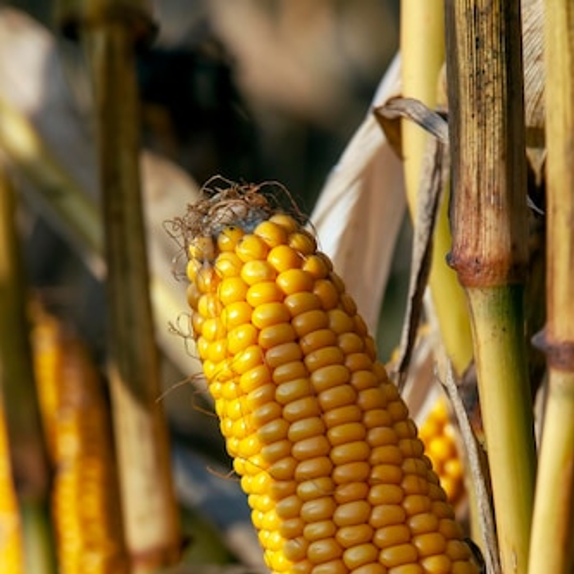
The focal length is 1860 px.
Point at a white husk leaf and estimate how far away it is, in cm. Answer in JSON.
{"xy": [364, 209], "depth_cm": 61.3}
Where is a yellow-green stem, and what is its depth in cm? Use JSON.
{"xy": [505, 436], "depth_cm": 45.6}
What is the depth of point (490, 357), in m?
0.453
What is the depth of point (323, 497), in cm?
46.2
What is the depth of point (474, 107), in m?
0.440
